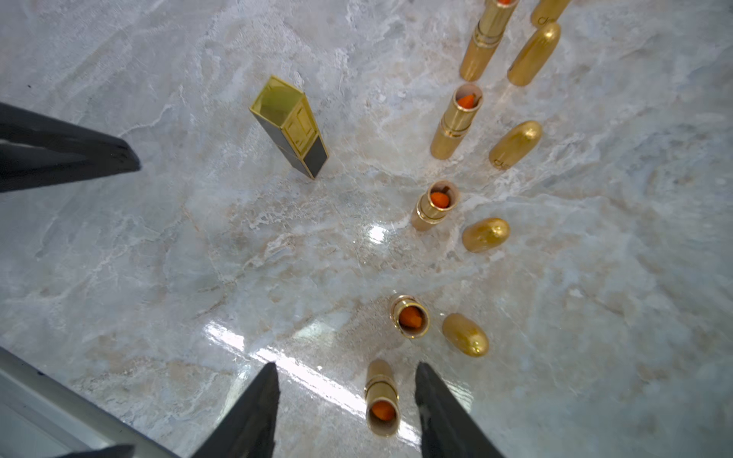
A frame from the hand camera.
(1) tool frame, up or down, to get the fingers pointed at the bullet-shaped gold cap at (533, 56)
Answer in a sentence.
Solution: In the gripper's own frame, pointing straight at the bullet-shaped gold cap at (533, 56) requires the gripper to move up.
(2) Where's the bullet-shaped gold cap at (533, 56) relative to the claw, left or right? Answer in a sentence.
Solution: To center on the bullet-shaped gold cap at (533, 56), the arm must translate right.
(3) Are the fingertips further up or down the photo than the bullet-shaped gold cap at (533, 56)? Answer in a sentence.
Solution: In the photo, the fingertips appear further down.
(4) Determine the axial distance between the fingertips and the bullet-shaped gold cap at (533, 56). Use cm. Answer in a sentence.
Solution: For the fingertips to be even with the bullet-shaped gold cap at (533, 56), the arm must advance 15.1 cm.
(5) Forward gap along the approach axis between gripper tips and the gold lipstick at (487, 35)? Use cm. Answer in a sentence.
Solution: Ignoring sideways offset, the gold lipstick at (487, 35) is ahead of the fingertips along the tool axis by 14.3 cm.
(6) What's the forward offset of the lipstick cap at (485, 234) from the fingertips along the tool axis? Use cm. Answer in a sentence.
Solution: The approach depth from the fingertips to the lipstick cap at (485, 234) is about 7.8 cm.
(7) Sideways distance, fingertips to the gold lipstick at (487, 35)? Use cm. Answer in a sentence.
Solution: Measured sideways from the fingers, the position of the gold lipstick at (487, 35) is 8.9 cm right.
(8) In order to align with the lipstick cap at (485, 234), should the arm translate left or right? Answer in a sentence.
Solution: To line up with the lipstick cap at (485, 234), the gripper must shift right.
